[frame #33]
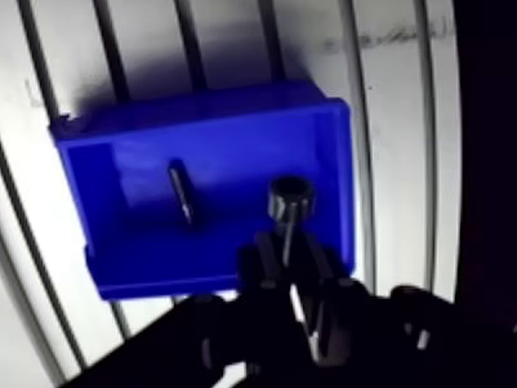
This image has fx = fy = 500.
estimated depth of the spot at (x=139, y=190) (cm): 33.0
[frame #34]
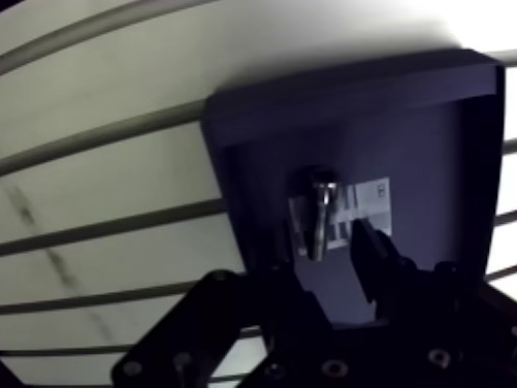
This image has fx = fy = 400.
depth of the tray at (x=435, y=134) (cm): 17.4
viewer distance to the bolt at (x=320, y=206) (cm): 17.9
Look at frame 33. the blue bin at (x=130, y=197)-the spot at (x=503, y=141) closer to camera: blue bin at (x=130, y=197)
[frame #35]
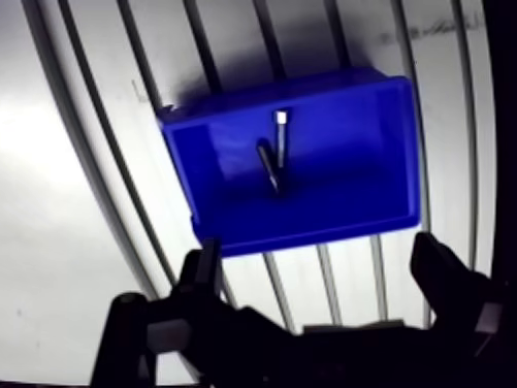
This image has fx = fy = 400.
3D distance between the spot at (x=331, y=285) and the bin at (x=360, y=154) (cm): 14.1
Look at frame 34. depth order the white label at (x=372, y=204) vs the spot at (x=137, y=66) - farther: white label at (x=372, y=204)
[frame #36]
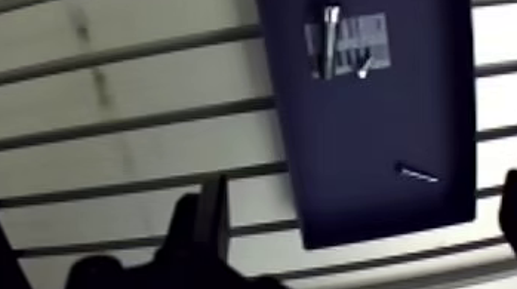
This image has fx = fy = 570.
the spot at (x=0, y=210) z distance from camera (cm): 42.2
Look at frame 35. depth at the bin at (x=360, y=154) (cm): 31.2
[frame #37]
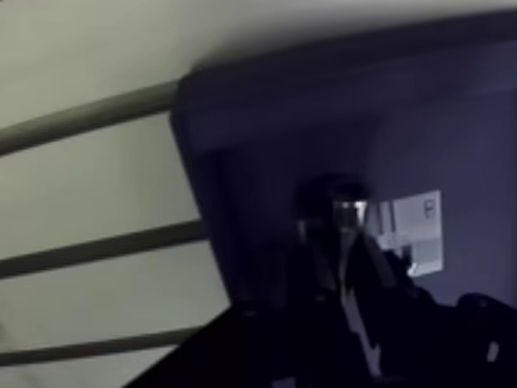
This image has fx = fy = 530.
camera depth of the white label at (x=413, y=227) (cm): 17.8
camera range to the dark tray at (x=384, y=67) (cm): 12.7
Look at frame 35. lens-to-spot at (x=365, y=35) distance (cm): 27.1
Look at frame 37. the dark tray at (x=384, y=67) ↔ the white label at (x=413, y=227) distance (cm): 7.1
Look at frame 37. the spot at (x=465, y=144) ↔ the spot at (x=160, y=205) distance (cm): 10.4
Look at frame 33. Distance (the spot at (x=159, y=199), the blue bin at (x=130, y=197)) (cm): 2.0
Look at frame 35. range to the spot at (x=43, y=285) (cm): 38.2
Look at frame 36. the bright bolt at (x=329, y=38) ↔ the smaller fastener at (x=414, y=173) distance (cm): 11.8
